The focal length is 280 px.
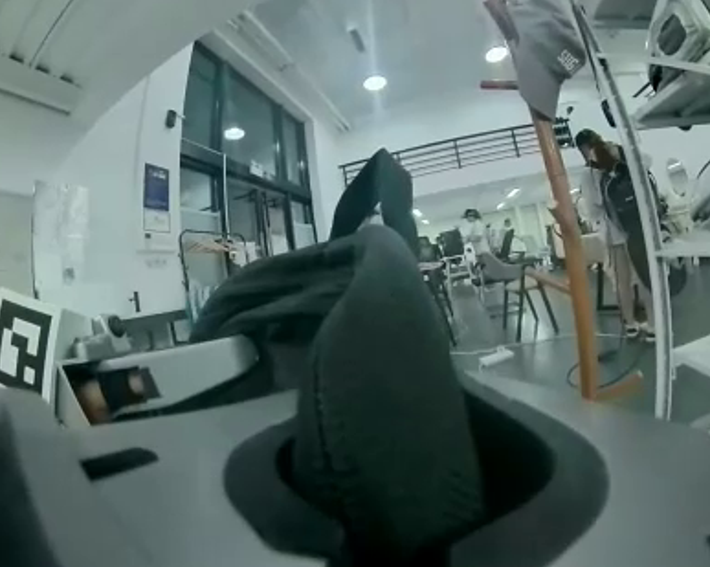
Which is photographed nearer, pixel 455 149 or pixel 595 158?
pixel 595 158

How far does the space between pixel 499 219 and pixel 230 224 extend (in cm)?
494.7

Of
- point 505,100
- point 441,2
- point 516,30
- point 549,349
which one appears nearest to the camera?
point 516,30

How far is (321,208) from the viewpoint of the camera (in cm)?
558.5

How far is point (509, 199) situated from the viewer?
16.343 ft

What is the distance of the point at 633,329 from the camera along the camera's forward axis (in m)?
1.261

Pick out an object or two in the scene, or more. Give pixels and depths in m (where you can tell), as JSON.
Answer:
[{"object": "grey cap", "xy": [540, 39], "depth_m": 0.265}, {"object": "bag", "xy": [375, 406]}]

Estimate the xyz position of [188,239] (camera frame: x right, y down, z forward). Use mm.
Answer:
(-1843, -425, 2909)

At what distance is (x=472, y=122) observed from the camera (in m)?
4.915

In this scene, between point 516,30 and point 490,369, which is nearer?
point 516,30

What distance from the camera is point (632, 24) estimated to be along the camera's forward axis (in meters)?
0.390

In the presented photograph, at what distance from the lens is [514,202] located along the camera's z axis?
16.244 ft

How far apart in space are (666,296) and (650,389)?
0.736 metres

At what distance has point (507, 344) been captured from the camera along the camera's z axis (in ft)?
6.506

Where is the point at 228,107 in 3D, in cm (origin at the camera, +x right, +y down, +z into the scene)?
(-207.1, -258.6, 369.0)

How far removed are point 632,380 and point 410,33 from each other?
214.71 inches

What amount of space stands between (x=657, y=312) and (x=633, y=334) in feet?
3.916

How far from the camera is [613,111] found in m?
0.494
